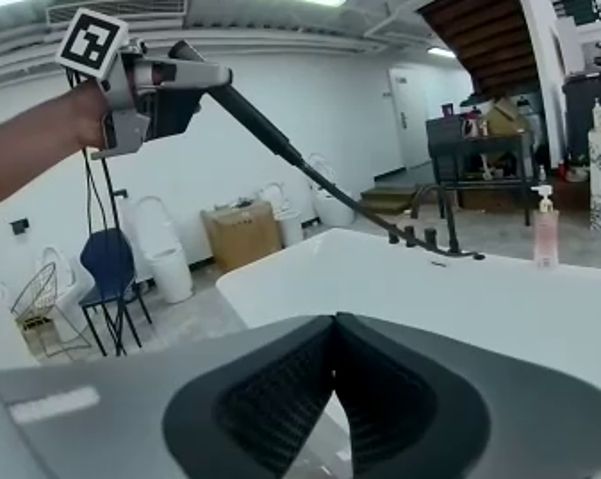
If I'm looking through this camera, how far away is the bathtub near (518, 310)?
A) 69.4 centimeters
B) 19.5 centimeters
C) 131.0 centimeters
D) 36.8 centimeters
A)
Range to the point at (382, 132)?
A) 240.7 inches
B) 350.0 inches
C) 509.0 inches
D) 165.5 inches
D)
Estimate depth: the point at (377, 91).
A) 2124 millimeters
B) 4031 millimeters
B)
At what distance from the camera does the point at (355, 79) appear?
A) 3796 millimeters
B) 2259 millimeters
A)
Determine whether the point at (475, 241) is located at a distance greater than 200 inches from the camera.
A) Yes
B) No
B)
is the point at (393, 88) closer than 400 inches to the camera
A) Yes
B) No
A)
